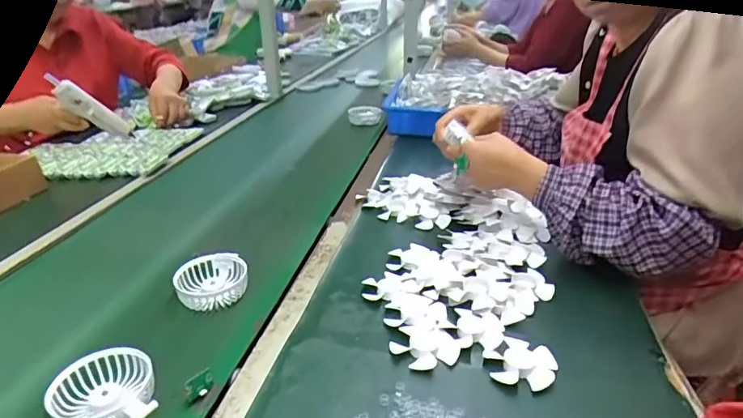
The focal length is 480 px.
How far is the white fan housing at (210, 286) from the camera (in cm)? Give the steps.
Endpoints: (172, 282), (248, 282)
Physical size ≈ 9.8 cm
Size in pixels = 248 − 172 = 76 px
Distance from the camera = focal length × physical size / size in pixels = 480 × 9.8 / 76 = 61.9 cm
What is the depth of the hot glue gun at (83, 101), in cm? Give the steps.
Endpoints: (44, 75), (132, 137)
Physical size ≈ 24.5 cm
Size in pixels = √((132 − 44)² + (137 − 75)²) = 108 px
Distance from the camera = focal length × physical size / size in pixels = 480 × 24.5 / 108 = 108.9 cm
